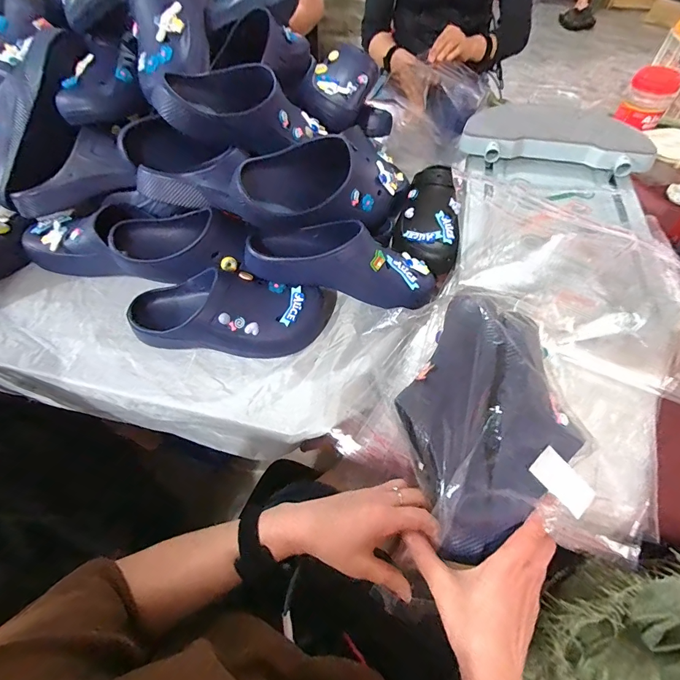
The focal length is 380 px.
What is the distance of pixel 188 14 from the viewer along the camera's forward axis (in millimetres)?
603

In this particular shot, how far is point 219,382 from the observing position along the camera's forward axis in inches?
21.84

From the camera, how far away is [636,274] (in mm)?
522

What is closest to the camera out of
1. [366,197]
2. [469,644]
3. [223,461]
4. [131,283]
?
[469,644]

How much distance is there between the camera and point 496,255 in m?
0.567

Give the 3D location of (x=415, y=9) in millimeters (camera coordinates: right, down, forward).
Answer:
(218, -957, 1098)

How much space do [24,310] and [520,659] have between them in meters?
0.804

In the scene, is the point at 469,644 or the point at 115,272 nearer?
the point at 469,644

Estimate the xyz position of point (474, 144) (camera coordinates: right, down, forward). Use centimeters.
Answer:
(26.0, -37.7, 73.0)

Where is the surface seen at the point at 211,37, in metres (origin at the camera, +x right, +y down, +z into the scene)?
(-0.235, -0.553, 0.694)

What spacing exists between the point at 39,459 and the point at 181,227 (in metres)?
0.672

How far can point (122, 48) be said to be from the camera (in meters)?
0.661

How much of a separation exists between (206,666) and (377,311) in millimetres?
475

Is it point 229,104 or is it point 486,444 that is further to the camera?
point 229,104

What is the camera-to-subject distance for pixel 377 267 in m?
0.547

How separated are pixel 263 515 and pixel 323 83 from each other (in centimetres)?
73.5

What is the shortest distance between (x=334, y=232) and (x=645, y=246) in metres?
0.446

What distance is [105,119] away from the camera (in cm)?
65.3

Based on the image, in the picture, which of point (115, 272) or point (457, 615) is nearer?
point (457, 615)

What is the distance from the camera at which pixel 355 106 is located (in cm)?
74.3

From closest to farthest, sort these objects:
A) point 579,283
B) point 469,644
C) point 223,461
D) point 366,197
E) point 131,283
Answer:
point 469,644, point 579,283, point 366,197, point 131,283, point 223,461

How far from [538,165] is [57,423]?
115.3 centimetres

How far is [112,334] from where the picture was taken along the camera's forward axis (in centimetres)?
61.1
